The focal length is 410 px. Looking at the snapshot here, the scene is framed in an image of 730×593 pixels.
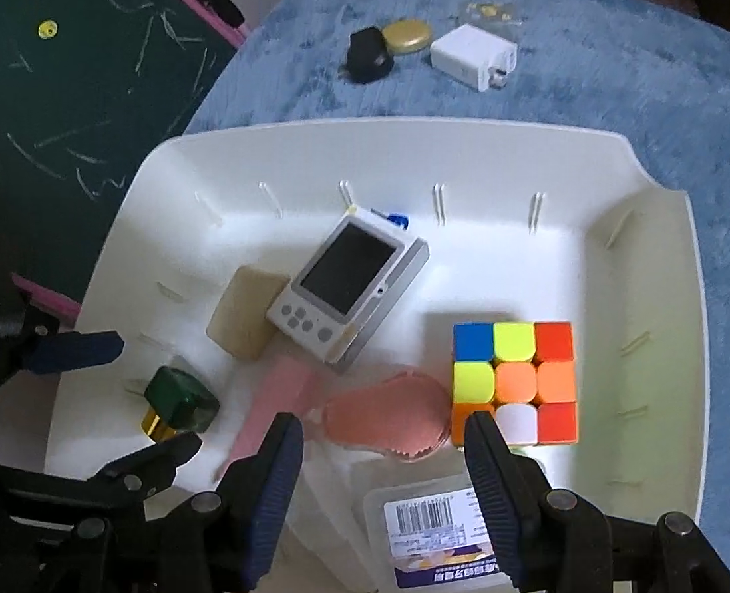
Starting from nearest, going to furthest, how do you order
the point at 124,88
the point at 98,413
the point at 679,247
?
the point at 679,247
the point at 98,413
the point at 124,88

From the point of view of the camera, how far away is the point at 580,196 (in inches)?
7.88

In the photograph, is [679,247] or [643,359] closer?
[679,247]

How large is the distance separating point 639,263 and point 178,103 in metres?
0.579

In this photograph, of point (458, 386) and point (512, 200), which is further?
point (512, 200)

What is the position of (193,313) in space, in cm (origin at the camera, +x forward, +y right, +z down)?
(27.5, -12.2, 1.1)

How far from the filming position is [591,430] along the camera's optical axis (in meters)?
0.186

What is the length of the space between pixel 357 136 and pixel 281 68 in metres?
0.239

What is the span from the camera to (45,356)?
14.2 cm

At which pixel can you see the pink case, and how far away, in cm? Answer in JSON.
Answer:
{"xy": [386, 412], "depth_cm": 20.2}

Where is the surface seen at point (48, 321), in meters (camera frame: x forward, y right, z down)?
(0.366, -0.362, 0.023)

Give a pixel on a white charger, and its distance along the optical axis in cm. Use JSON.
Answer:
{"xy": [472, 56], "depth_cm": 27.9}

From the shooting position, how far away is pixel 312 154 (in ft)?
0.735

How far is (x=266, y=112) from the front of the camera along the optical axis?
34.4 centimetres

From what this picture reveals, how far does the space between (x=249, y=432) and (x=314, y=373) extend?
4.9 cm

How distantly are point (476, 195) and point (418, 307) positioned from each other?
0.073 m

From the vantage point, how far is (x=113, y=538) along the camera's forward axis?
0.063 metres

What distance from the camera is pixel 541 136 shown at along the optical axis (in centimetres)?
17.1

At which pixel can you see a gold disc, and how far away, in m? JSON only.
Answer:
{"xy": [406, 36], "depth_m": 0.327}

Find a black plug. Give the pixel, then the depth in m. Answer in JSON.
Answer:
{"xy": [369, 56], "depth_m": 0.305}

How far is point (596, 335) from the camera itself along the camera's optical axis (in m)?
0.204

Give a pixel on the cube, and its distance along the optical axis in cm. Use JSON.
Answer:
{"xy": [516, 379], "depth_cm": 15.8}

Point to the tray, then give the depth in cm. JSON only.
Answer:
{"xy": [665, 312], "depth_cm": 15.0}
